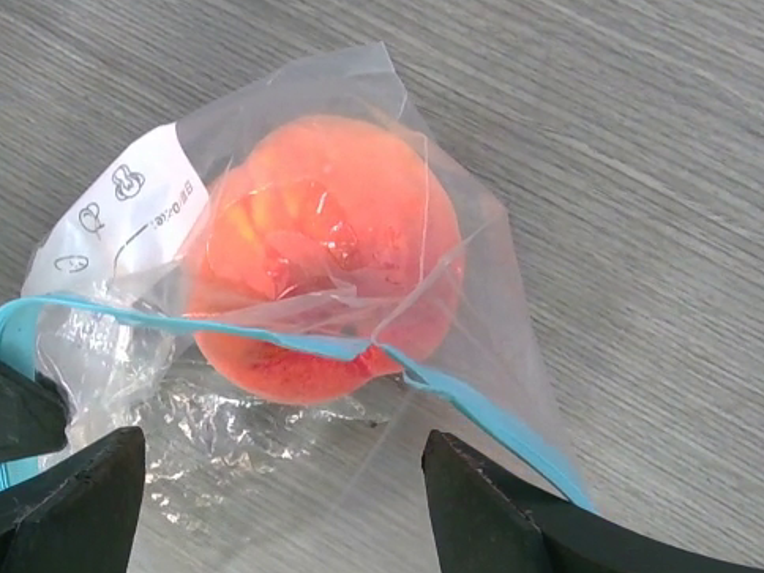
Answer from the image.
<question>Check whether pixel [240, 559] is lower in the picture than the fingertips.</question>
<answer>Yes.</answer>
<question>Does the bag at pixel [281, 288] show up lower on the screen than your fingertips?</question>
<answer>No.</answer>
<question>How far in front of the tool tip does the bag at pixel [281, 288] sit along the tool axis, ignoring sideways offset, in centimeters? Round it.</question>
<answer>The bag at pixel [281, 288] is 3 cm ahead.</answer>
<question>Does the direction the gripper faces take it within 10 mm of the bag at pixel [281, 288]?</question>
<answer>no</answer>
